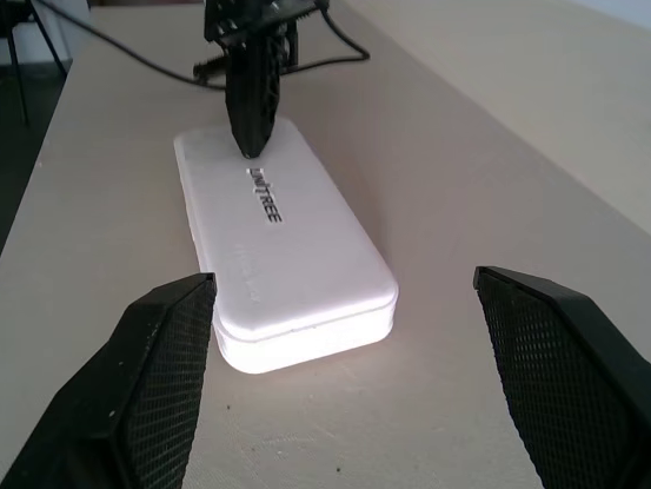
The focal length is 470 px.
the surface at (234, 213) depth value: 25 cm
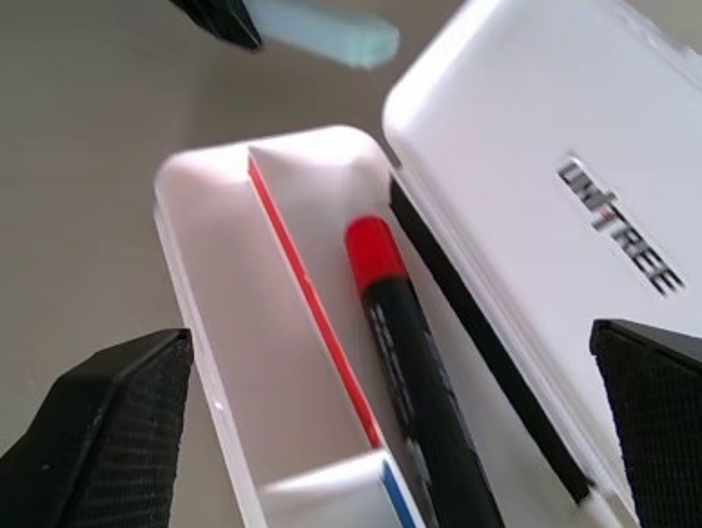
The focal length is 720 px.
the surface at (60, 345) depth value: 23 cm
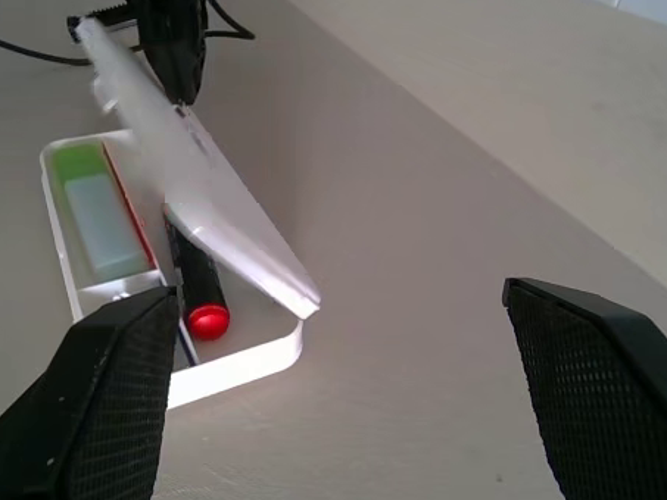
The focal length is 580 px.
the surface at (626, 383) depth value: 7 cm
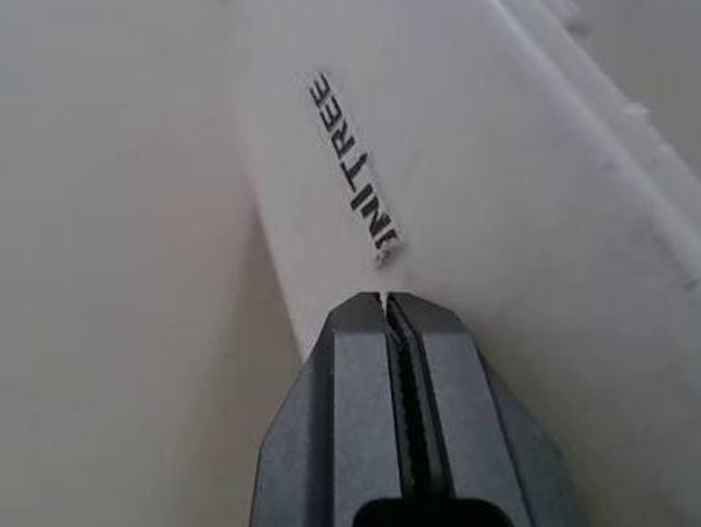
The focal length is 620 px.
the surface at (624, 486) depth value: 7 cm
